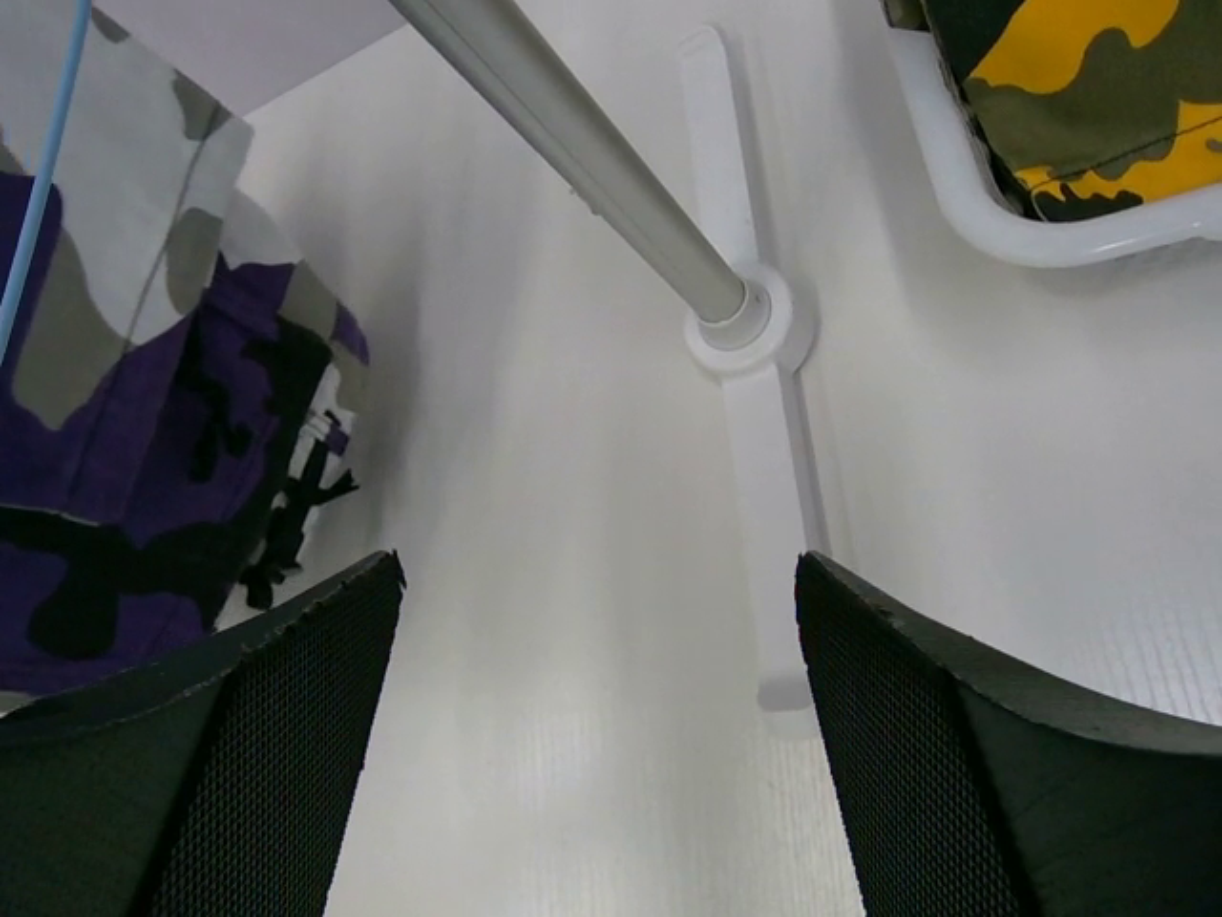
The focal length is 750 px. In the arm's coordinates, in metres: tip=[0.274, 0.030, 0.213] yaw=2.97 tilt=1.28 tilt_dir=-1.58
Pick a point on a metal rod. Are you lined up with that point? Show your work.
Metal rod: at (489, 39)
Where the gripper would land, going straight down: (821, 663)
Gap right in the picture ≈ -0.022 m
Gap up in the picture ≈ 0.136 m
Picture right, in the arm's axes = (cos(yaw), sin(yaw)) = (cos(2.97), sin(2.97)) = (-0.985, 0.171)
Picture up, in the arm's axes = (-sin(yaw), cos(yaw)) = (-0.171, -0.985)
Move = gap right * picture right + gap up * picture up = -0.022 * (-0.985, 0.171) + 0.136 * (-0.171, -0.985) = (-0.002, -0.138) m
New position = tip + move = (0.274, 0.030) + (-0.002, -0.138) = (0.272, -0.108) m
Length of the move = sqrt((-0.002)^2 + (-0.138)^2) = 0.138 m
Lined up (within 0.02 m)? 0.138 >= 0.02, so no
